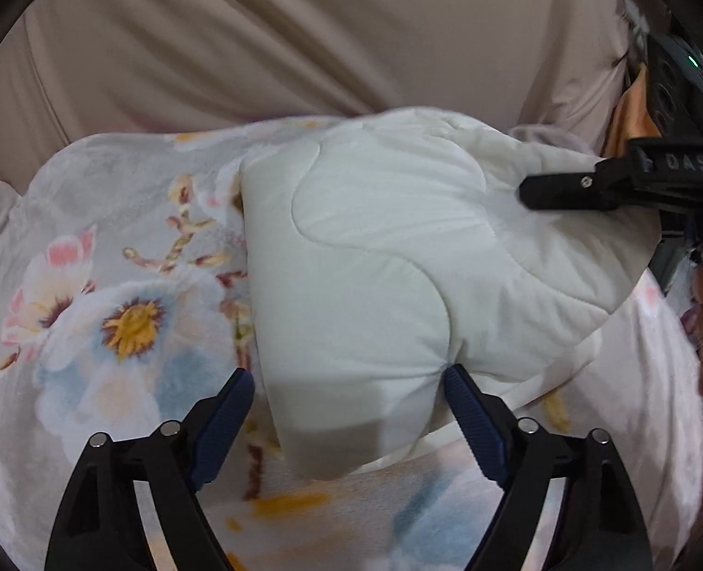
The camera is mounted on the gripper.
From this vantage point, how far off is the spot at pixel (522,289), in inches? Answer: Around 4.6 in.
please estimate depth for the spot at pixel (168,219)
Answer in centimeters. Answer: Around 28.2 cm.
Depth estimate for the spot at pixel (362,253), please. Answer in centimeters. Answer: Around 12.6 cm.
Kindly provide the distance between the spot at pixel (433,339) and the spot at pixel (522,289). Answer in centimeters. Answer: Around 5.0 cm.
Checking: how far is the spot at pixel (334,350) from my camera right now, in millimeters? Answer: Around 106 mm.
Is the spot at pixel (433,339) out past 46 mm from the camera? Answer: Yes.
